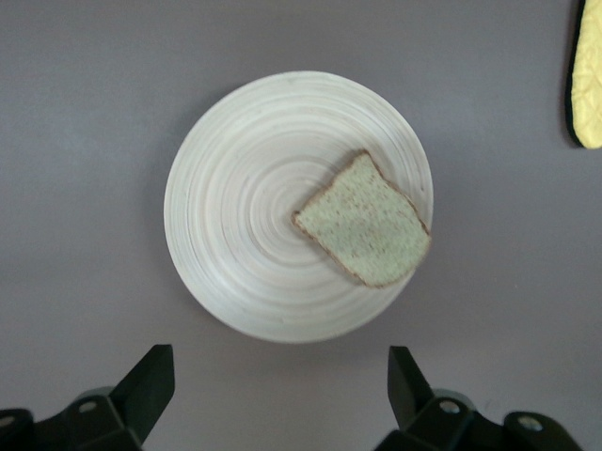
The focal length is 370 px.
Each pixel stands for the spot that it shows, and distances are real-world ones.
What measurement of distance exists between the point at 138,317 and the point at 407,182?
35.4 cm

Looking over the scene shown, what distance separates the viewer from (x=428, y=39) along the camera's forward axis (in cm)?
43.0

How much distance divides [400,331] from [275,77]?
1.215 feet

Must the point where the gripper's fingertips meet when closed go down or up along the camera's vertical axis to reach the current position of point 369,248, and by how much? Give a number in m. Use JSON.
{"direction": "up", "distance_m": 0.040}

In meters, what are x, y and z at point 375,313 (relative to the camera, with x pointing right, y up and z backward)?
(0.088, -0.103, -0.449)

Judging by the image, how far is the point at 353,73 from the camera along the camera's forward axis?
42.1 cm

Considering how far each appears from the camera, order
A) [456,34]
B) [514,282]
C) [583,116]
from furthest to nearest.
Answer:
[514,282], [583,116], [456,34]

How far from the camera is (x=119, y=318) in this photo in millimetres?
422

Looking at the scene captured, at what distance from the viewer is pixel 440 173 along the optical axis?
474 mm

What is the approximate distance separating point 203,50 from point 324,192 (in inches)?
7.79

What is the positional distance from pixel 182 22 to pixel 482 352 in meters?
0.593

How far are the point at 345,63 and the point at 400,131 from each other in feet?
0.332

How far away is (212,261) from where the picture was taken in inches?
16.02

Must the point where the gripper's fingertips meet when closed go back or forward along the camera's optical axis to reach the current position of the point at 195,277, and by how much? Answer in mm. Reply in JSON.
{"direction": "forward", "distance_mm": 234}

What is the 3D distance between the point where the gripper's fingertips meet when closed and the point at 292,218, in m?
0.265

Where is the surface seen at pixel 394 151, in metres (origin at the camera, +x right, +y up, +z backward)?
(0.104, 0.089, -0.417)

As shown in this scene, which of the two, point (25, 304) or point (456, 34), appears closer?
point (25, 304)

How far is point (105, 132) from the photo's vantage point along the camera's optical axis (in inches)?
14.83

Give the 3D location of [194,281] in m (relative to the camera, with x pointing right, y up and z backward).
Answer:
(-0.120, -0.057, -0.398)

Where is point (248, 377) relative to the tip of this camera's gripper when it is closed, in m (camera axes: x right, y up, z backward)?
(-0.062, -0.132, -0.312)

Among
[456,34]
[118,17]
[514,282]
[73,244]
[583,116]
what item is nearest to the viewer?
[118,17]

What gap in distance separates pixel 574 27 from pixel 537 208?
23.6 cm

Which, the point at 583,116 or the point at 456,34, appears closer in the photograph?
the point at 456,34

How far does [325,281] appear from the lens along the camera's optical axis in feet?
1.489

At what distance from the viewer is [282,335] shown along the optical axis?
1.437 feet

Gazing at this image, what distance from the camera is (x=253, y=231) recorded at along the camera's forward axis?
0.423m

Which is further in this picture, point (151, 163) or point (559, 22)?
point (559, 22)
